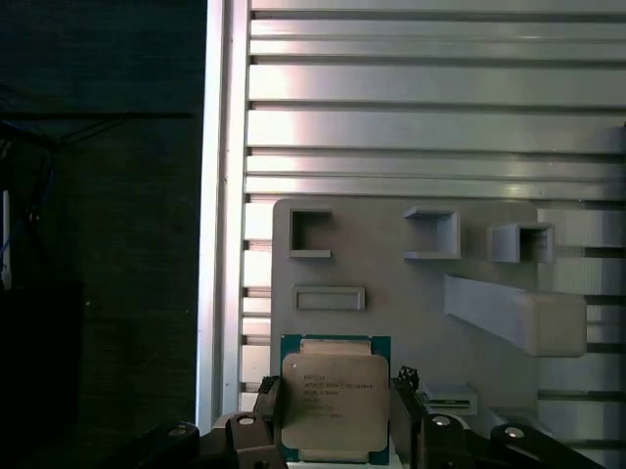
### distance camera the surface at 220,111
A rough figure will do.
330 mm

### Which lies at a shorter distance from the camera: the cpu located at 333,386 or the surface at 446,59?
the cpu located at 333,386

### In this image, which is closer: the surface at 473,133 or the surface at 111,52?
the surface at 473,133

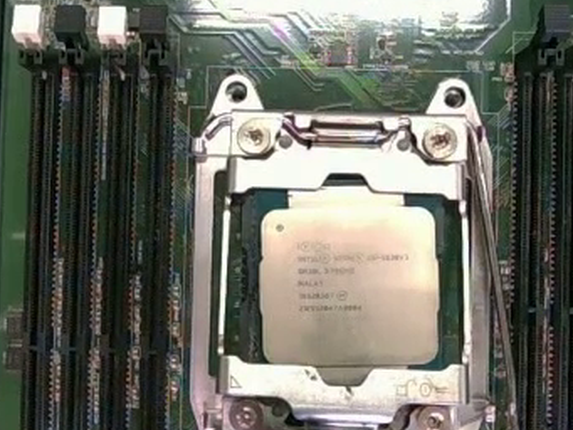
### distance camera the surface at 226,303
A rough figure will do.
170 mm

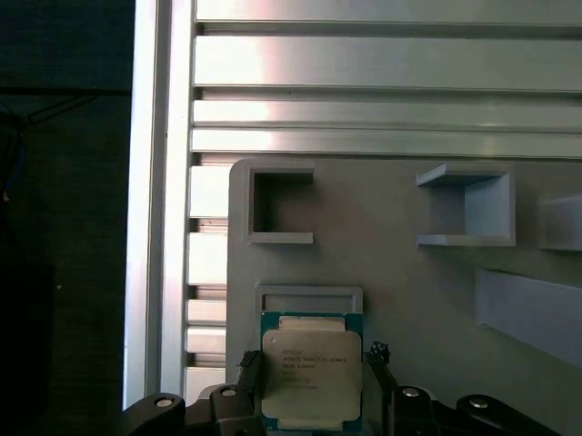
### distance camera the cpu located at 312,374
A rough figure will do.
153 mm

